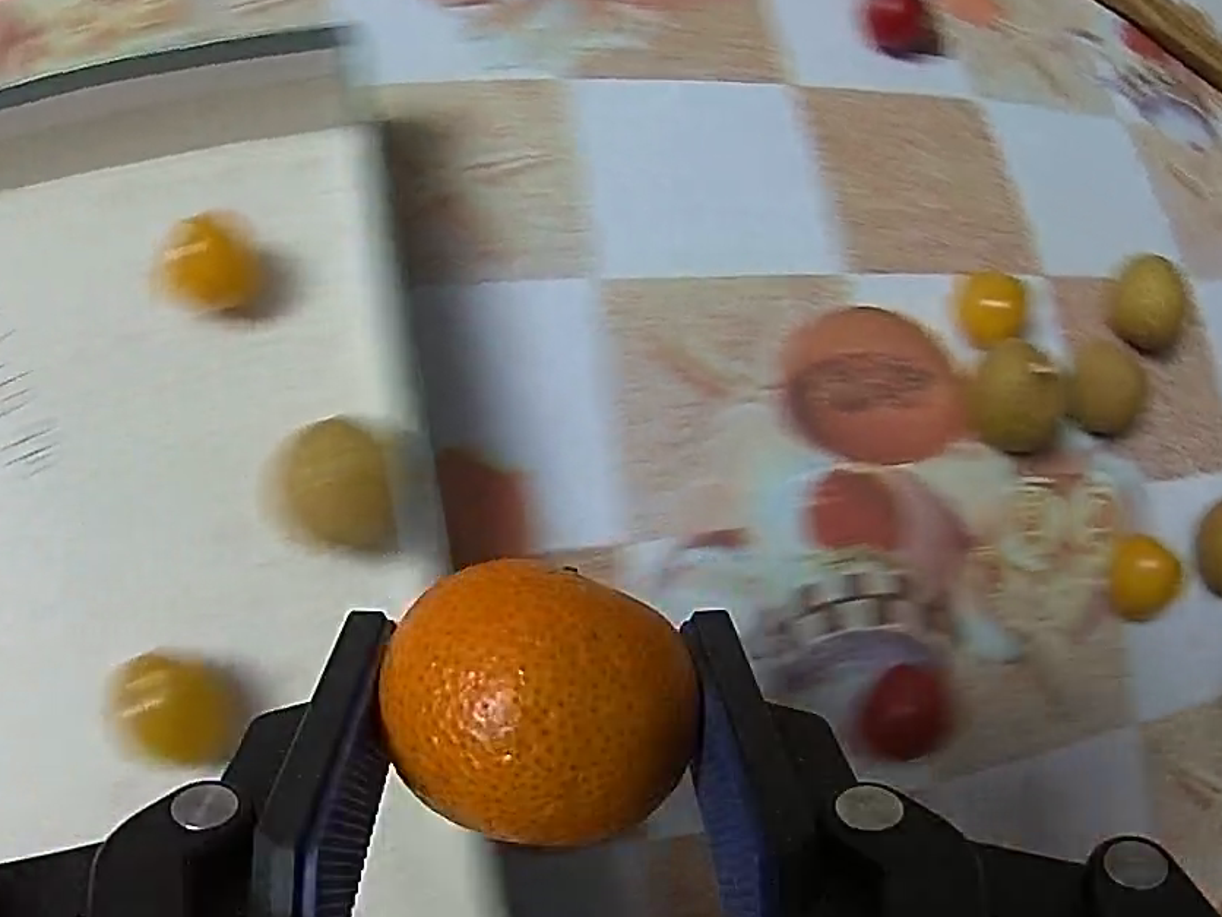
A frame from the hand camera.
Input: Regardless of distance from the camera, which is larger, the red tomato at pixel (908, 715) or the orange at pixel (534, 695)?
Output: The orange
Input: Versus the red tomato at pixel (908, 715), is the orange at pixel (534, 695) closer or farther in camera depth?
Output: Closer
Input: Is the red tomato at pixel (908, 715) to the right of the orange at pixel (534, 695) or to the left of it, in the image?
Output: Right
